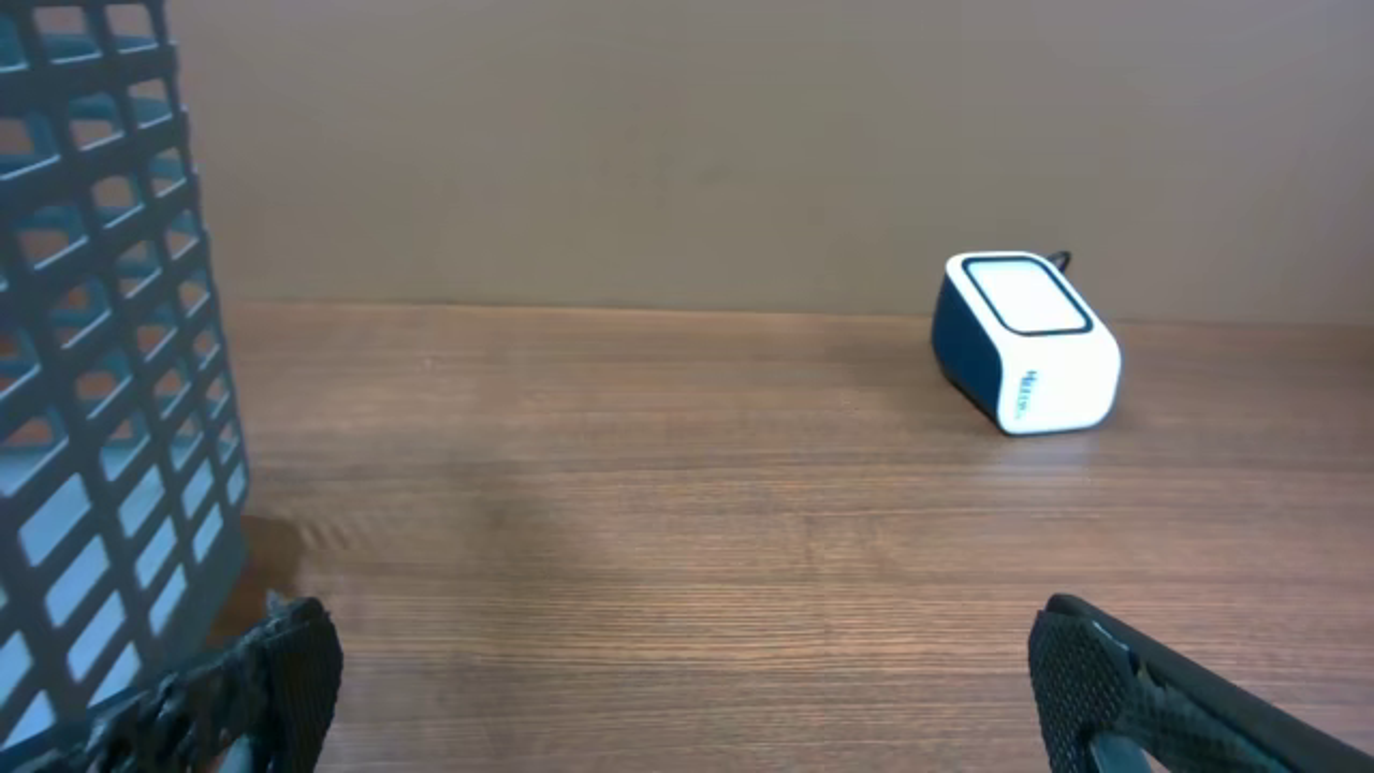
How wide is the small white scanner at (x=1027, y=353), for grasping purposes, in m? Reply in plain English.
A grasp on the small white scanner at (x=1027, y=353) requires a jaw opening of about 0.104 m.
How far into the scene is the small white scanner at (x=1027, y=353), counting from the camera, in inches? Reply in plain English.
The estimated depth of the small white scanner at (x=1027, y=353) from the camera is 17.5 in.
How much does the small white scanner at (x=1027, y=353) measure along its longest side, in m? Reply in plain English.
At its longest, the small white scanner at (x=1027, y=353) measures roughly 0.147 m.
